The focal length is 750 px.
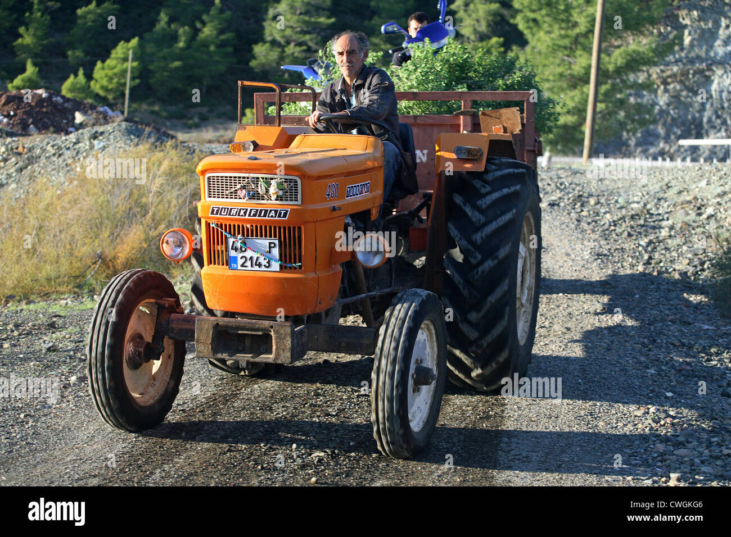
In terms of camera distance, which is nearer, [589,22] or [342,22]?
[589,22]

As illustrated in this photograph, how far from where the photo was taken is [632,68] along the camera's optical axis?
1059 inches

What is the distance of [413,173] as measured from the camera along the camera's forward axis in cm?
527

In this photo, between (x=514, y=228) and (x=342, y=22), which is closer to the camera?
(x=514, y=228)

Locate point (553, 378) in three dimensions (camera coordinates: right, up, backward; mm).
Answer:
(1391, -815, -5543)

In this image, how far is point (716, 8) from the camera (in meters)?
41.6

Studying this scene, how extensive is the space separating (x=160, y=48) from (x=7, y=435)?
1637 inches

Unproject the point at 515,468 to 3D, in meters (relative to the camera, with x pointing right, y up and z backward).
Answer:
(0.83, -1.10, -4.12)

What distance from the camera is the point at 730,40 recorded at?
133ft

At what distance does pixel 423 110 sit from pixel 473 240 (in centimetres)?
305

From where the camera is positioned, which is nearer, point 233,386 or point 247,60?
point 233,386

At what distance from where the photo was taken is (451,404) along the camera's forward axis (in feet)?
16.8

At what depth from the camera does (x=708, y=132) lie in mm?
39906

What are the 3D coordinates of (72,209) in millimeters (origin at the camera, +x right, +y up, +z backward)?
(-3718, 752, -9477)

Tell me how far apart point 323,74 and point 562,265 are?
12.4 ft

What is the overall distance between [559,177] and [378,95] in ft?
39.1

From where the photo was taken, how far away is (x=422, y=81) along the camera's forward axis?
7.90 m

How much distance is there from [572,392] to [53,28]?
4696cm

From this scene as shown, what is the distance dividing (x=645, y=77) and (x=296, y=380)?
130 feet

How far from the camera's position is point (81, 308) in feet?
24.9

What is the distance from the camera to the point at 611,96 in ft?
89.7
